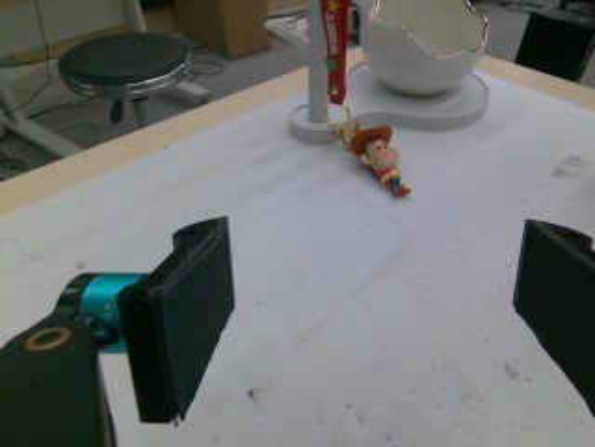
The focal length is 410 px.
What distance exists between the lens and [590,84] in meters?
1.678

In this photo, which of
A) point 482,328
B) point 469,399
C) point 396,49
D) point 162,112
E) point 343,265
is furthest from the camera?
point 162,112

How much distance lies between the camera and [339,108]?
41.6 centimetres

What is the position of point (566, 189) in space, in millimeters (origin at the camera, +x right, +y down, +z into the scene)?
(240, -31, 338)

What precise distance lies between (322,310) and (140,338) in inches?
7.59

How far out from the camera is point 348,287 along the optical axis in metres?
0.267

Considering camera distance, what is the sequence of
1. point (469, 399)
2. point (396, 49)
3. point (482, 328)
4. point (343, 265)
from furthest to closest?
point (396, 49), point (343, 265), point (482, 328), point (469, 399)

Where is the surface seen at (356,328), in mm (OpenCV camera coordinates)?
(36, 64, 244)

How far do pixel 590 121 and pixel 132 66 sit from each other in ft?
3.185

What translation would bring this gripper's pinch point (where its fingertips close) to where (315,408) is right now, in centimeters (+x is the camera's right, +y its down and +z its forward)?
(-1.1, 8.9, 9.9)

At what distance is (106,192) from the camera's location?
0.345 m

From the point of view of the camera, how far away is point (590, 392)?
72 mm

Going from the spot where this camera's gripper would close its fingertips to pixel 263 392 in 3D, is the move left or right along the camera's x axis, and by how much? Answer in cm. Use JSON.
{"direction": "left", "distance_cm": 3.8}

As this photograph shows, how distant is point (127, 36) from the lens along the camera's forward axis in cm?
116.3

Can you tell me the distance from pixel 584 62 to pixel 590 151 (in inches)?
69.75

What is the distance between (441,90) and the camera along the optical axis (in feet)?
1.385

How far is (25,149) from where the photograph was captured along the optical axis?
155.6cm

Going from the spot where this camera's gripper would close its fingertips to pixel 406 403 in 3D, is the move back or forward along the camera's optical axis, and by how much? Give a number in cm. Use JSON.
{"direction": "forward", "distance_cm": 9.8}

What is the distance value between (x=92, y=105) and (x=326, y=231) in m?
1.811

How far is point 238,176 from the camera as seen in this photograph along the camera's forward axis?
35.9 centimetres

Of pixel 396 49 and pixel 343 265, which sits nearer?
pixel 343 265

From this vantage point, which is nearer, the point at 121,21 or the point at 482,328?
the point at 482,328

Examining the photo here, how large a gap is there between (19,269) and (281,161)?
21.1 centimetres

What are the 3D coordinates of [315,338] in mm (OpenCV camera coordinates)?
(11, 68, 241)

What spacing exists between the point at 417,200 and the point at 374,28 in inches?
7.49

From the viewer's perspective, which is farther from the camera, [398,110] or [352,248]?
[398,110]

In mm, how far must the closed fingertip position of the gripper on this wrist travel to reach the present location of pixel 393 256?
182
